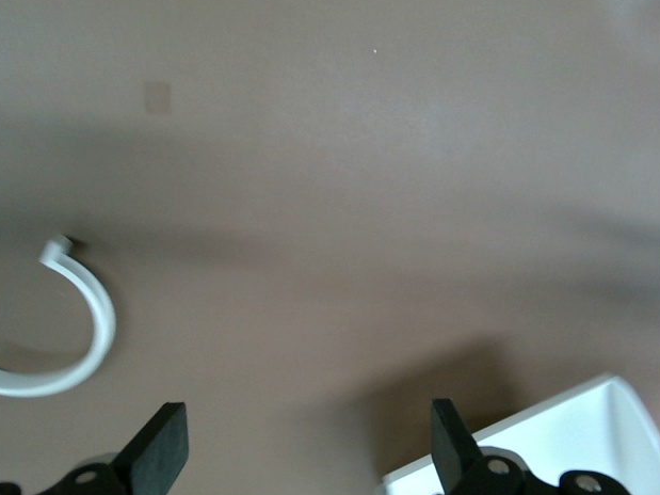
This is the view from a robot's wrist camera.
Q: How far is the point at (654, 200) located from the point at (455, 309)? In cm, please. No need to be exact.
A: 30 centimeters
Q: Can you tell if the point at (316, 269) is more than 100 centimeters away from the camera?
A: No
Q: Given the point at (95, 203) and the point at (654, 200), return the one closer to the camera.
A: The point at (95, 203)
Q: how far away is the point at (404, 152) from the camera in this shot
In cm, please. No need to be exact.
A: 45 centimeters
Q: I want to know how far the point at (95, 203) is from the point at (75, 397). In cm, please. No need to be exact.
A: 23 centimeters
